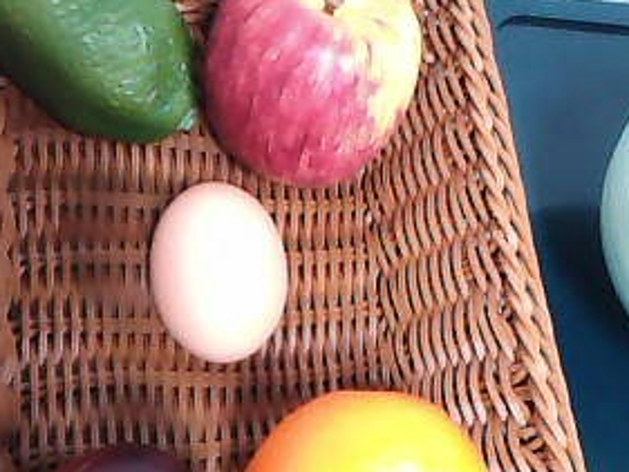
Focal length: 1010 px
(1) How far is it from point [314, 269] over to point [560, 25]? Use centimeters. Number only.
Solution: 17.6
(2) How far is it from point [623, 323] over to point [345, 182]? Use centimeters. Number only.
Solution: 12.8
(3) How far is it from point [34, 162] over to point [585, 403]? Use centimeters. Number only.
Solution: 22.2
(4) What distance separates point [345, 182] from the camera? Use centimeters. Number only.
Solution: 38.7
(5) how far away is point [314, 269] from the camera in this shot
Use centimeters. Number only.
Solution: 37.0
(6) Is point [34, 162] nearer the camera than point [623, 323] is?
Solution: yes
